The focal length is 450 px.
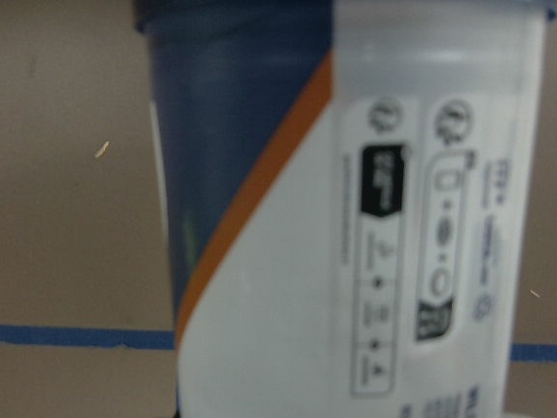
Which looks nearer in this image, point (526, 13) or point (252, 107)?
point (252, 107)

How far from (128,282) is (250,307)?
0.471 ft

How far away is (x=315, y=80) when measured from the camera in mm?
95

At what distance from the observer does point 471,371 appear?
0.519 feet

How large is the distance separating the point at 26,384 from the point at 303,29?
0.223 metres

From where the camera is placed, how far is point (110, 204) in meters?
0.220

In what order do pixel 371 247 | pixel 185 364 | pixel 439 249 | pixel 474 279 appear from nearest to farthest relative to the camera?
pixel 371 247 < pixel 185 364 < pixel 439 249 < pixel 474 279

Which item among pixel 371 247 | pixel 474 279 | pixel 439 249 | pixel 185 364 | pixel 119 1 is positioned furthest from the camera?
pixel 119 1

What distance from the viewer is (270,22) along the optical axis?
10.2 centimetres

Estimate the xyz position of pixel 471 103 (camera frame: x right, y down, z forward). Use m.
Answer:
(0.065, -0.035, 0.152)

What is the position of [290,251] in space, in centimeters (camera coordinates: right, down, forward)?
(0.3, 0.9, 9.3)

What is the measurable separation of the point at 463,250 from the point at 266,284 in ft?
0.310

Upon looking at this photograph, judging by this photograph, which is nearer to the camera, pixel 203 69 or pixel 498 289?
pixel 203 69

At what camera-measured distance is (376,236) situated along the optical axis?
9.4 centimetres

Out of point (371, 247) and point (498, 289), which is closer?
point (371, 247)

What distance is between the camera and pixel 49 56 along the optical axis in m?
0.213

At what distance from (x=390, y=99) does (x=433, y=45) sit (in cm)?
3.9

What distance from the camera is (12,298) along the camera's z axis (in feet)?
0.732

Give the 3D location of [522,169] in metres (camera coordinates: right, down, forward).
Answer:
(0.097, -0.016, 0.178)

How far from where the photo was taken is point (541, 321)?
0.231m

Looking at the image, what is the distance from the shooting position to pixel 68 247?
0.221 meters

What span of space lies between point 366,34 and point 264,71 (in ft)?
0.107

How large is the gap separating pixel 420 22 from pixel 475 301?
102 millimetres
